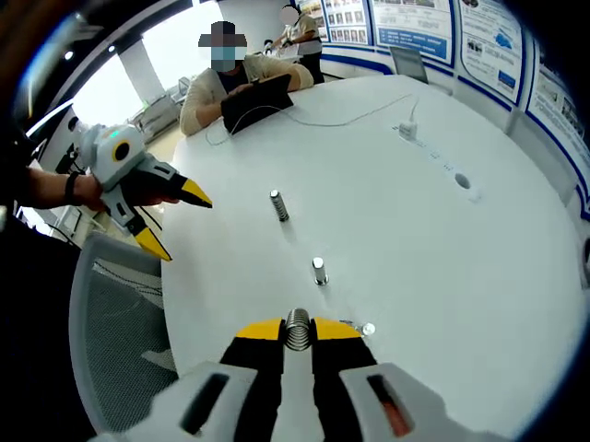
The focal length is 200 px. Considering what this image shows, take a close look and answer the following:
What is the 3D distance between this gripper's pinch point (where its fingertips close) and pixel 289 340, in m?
0.036

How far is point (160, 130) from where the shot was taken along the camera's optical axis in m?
3.040

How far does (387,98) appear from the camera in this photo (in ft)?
1.643

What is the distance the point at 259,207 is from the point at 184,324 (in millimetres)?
225

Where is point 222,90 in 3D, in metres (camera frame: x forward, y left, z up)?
(0.625, 0.324, 0.586)

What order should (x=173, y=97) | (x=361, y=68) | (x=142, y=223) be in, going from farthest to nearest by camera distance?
(x=173, y=97)
(x=361, y=68)
(x=142, y=223)

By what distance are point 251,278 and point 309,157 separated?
0.839 ft

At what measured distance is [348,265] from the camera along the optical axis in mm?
239

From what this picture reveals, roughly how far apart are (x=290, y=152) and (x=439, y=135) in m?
0.385

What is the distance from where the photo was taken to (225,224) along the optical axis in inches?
12.32

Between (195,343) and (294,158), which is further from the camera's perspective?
(294,158)

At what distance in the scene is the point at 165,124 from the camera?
302.7cm

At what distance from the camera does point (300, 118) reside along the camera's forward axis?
0.476 metres

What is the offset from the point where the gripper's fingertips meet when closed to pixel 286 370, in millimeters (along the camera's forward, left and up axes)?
(55, 19, -103)

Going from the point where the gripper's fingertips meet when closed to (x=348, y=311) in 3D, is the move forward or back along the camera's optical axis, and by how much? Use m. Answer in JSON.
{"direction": "forward", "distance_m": 0.082}

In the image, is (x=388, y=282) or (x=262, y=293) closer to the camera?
(x=388, y=282)

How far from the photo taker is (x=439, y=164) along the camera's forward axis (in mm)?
306

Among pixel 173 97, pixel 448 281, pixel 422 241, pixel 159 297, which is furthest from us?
pixel 173 97

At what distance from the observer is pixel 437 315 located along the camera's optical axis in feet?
0.582

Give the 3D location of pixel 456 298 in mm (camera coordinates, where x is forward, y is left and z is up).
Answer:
(180, -208, -93)

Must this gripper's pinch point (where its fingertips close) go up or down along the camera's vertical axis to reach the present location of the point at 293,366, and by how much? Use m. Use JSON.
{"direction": "down", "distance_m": 0.096}

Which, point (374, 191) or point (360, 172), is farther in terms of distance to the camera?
point (360, 172)

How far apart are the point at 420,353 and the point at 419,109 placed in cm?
65.0

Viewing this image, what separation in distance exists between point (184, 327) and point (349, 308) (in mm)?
235

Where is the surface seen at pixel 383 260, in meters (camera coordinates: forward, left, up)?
(0.233, -0.111, -0.041)

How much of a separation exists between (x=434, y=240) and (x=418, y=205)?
0.064 meters

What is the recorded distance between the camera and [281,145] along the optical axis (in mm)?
413
